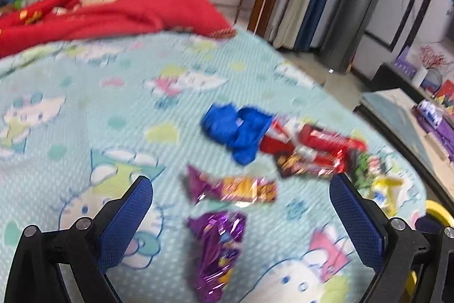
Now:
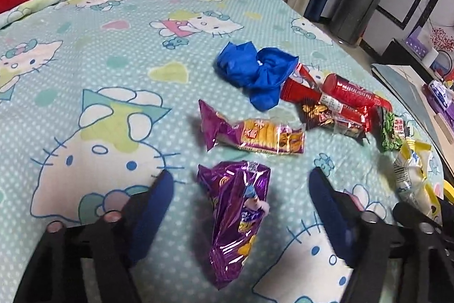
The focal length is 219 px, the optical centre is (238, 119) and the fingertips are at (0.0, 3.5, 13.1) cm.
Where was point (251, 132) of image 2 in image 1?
[231, 187]
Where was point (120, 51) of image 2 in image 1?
[119, 111]
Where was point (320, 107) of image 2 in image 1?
[293, 158]
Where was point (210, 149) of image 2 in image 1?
[198, 202]
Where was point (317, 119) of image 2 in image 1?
[290, 170]
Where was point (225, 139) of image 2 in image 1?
[210, 194]
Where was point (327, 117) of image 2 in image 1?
[299, 167]
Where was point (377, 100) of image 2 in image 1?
[352, 142]
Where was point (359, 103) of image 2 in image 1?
[333, 148]
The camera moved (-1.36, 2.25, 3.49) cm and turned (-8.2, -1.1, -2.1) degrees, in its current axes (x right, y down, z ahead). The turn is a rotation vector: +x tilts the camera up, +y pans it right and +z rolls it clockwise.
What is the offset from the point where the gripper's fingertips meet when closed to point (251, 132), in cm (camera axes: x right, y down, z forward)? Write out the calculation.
Match in image 1: (231, 187)
Lens distortion: too large to triangulate
Depth ≈ 15.3 cm
Right of the camera = (x − centre x) × depth / focal length = (251 − 238) × 15.3 / 219 = 0.9 cm
Down from the camera = (y − centre y) × depth / focal length = (132 − 119) × 15.3 / 219 = 0.9 cm
Offset = (right, down, depth) − fingertips = (0.9, 0.9, 15.3) − (0.0, 3.5, 13.1) = (0.9, -2.6, 2.2) cm
Between the fingers? no
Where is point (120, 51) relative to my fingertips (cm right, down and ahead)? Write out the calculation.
Match in image 1: (119, 111)
Lens distortion: too large to triangulate
Depth ≈ 19.0 cm
Right of the camera ≈ -11.9 cm
Down from the camera ≈ -6.9 cm
Offset = (right, down, depth) − fingertips = (-11.9, -6.9, 19.0) − (0.0, 3.5, 13.1) = (-11.9, -10.4, 5.9) cm
Between the fingers? no
